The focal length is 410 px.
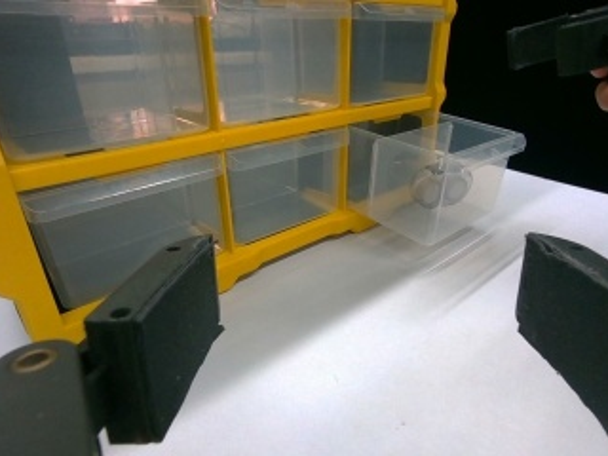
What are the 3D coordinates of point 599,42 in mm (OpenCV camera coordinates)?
(143, -90, 187)

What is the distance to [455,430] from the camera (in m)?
0.209

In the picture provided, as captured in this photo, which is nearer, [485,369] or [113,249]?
[485,369]

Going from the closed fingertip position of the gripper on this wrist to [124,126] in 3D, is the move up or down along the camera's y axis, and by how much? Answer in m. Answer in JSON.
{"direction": "up", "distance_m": 0.067}

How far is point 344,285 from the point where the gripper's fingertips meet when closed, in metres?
0.219

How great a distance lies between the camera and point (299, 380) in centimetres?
24.1

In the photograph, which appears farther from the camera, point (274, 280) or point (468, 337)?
point (274, 280)

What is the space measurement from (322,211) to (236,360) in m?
0.166

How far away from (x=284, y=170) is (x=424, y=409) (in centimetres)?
20.6

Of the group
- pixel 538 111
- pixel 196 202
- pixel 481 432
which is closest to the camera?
pixel 481 432

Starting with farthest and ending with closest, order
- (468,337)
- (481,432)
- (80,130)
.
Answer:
(468,337) → (80,130) → (481,432)

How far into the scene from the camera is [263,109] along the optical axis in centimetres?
30.6

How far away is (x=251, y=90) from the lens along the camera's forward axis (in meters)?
0.296

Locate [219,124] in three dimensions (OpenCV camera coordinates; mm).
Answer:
(-56, -70, 283)

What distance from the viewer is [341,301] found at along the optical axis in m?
0.310

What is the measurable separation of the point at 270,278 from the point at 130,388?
0.269m

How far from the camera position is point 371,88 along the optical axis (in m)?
0.365

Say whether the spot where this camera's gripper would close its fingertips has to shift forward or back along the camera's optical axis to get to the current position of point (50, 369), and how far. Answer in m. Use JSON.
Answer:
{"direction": "back", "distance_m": 0.051}

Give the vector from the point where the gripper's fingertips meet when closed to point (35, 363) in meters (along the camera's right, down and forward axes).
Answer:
(-0.060, 0.014, -0.046)

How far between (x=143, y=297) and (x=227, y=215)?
24.3 cm

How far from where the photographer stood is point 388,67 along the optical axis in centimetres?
36.9

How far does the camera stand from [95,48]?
8.99 inches

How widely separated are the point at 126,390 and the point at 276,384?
18.4 cm

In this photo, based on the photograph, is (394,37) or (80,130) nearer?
(80,130)

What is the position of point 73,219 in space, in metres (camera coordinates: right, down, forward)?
(-0.135, -0.005, 0.250)

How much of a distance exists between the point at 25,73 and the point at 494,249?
1.219ft

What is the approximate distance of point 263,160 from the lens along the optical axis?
12.07 inches
